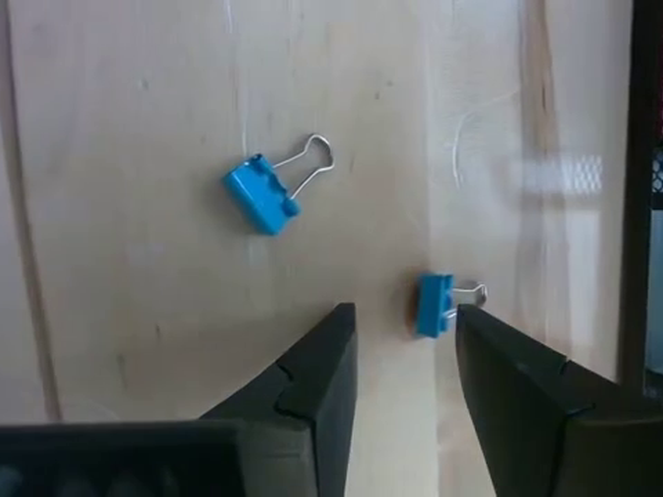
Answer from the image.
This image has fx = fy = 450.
- depth of point (x=362, y=169)
Give it in centimeters.
- 10.7 centimetres
- Using depth, how far is point (x=212, y=358) from the small blue binder clip at (x=433, y=304)? Give it in centimeters.
- 5.3 centimetres
- Where along the depth axis is point (x=264, y=256), counting from the camera? Give it in centimeters.
- 10.0 centimetres
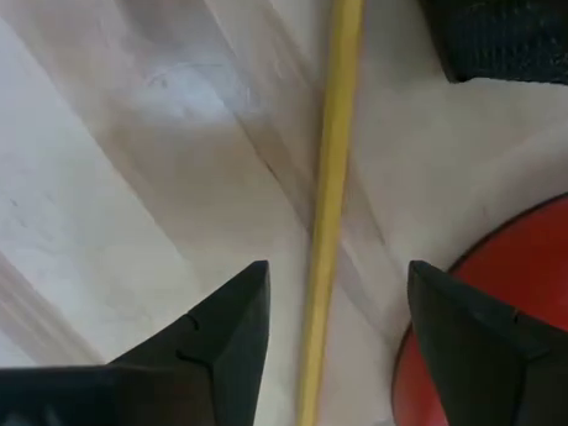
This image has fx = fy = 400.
- depth of the yellow pencil at (x=329, y=185)
Give it in centimeters.
- 11.7 centimetres
- Using depth, how far is point (x=414, y=103) from the yellow pencil at (x=329, y=185)? Give it in centimeters.
- 3.3 centimetres
- Where along the depth axis is point (x=268, y=378), counting from the camera? Give it in centimeters.
- 14.5 centimetres
